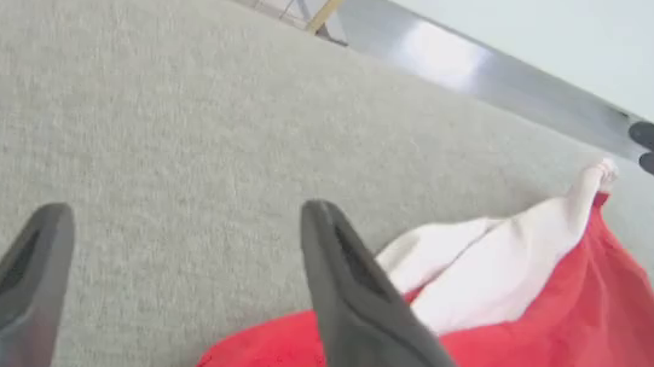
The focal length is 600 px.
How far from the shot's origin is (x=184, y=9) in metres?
0.284

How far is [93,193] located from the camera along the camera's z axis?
0.180 m

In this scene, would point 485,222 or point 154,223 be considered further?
point 485,222

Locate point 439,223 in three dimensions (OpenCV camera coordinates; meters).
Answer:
(0.049, 0.018, 0.295)

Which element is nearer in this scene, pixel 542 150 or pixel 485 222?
pixel 485 222

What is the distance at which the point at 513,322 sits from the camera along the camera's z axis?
10.20 inches

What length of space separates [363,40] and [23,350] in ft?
3.792

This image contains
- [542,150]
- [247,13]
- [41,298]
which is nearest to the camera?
[41,298]

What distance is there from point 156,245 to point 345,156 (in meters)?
0.120

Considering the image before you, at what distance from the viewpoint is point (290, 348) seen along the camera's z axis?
6.67 inches

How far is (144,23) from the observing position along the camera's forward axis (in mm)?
255

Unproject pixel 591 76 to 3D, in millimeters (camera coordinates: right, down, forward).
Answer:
(565, -238, 1487)

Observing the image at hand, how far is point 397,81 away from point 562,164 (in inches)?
5.47

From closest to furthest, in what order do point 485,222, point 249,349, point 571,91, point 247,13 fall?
point 249,349 < point 485,222 < point 247,13 < point 571,91

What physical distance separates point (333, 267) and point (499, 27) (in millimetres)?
1286

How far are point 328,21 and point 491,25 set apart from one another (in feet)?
1.447

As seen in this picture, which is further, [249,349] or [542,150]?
[542,150]

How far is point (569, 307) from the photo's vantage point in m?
0.289

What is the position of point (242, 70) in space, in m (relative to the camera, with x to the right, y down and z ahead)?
(-0.040, -0.054, 0.278)

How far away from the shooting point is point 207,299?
186mm

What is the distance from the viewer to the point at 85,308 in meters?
0.156

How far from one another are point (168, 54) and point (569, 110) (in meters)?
1.463

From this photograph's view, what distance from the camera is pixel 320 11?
92.3cm
